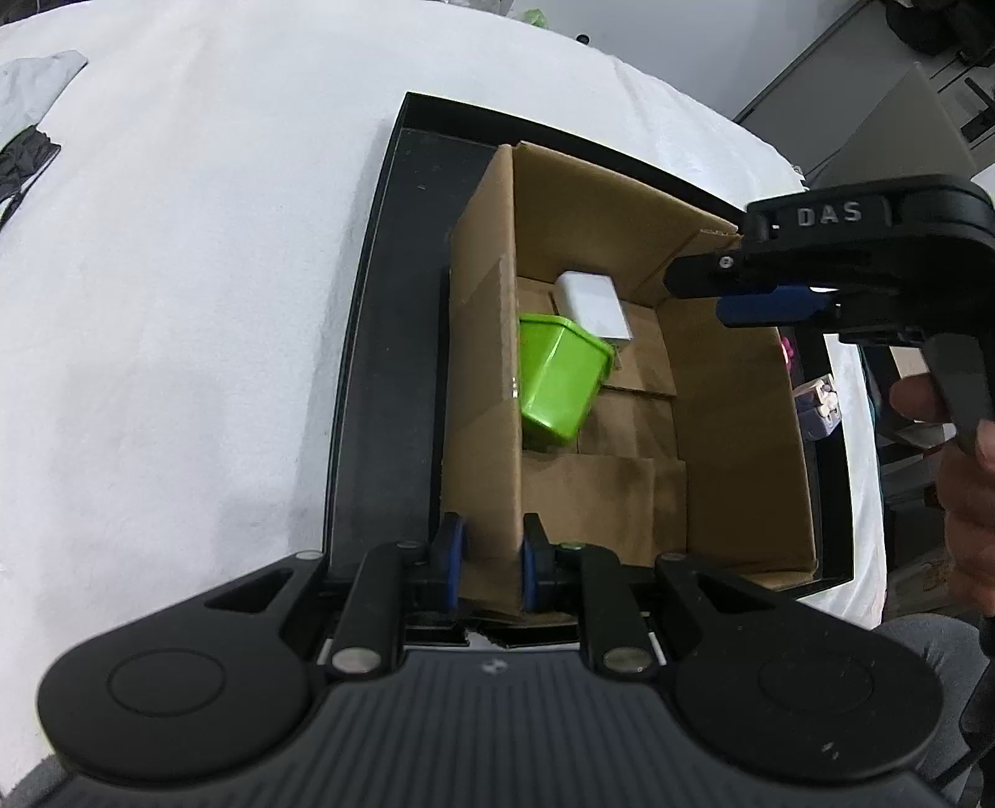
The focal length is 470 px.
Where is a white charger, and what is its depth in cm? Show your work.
Position in the image: (585, 298)
Endpoints: (556, 279), (627, 321)
Span in pixels = sqrt((627 - 556)**2 + (321 - 279)**2) = 82 px
True span ~ 4.9 cm
Depth = focal length * true span / span in pixels = 470 * 4.9 / 82 = 28.1 cm
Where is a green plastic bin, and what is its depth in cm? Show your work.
Position in the image: (564, 363)
Endpoints: (566, 318), (566, 442)
Span in pixels = 442 - 318 = 124 px
True span ~ 5.9 cm
Depth = focal length * true span / span in pixels = 470 * 5.9 / 124 = 22.4 cm
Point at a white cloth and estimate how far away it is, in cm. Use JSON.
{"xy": [178, 265], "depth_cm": 21.9}
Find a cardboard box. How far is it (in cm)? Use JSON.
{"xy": [685, 455], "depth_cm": 27.4}
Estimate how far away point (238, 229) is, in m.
0.237
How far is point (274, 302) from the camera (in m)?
0.233
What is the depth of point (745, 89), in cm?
118.2
